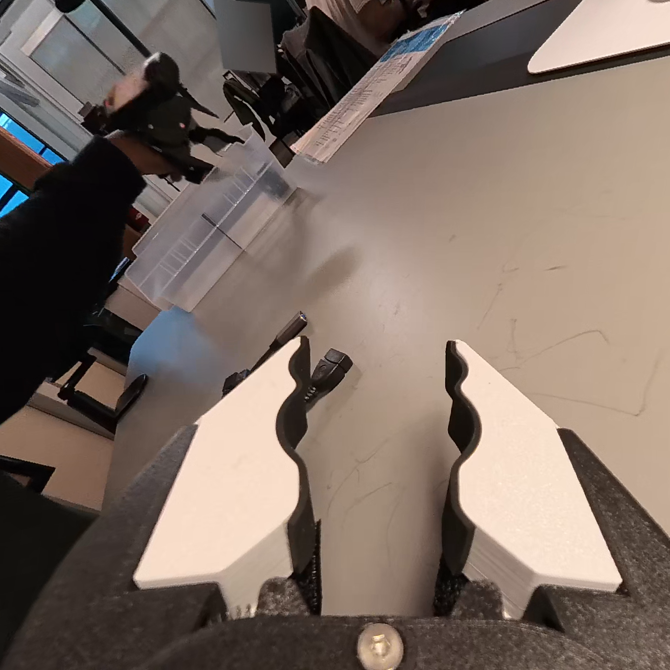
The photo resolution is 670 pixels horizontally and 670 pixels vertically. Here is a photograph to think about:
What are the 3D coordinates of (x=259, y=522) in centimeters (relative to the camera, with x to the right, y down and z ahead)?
(-1.3, 3.4, 6.9)

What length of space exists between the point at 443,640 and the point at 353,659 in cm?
1.2

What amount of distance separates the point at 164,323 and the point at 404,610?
709 millimetres

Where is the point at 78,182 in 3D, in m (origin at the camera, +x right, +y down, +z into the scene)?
(-0.286, -0.167, 0.510)

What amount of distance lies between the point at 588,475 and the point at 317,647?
0.204 feet

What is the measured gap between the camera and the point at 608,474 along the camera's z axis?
0.240 feet

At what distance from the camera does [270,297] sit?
0.458 meters

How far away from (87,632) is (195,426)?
4.4 centimetres

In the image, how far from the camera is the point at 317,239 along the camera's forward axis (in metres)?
0.465

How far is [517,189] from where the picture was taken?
0.849ft

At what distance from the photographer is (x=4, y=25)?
513.8 centimetres

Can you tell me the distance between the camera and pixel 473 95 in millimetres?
400

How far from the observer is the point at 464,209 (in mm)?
290

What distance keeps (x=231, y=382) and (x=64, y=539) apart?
0.234 meters

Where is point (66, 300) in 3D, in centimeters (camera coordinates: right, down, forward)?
(-29.5, -3.3, 48.8)

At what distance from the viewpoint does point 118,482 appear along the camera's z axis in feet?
1.460

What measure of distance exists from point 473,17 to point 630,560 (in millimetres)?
679

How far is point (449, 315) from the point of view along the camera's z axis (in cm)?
23.1
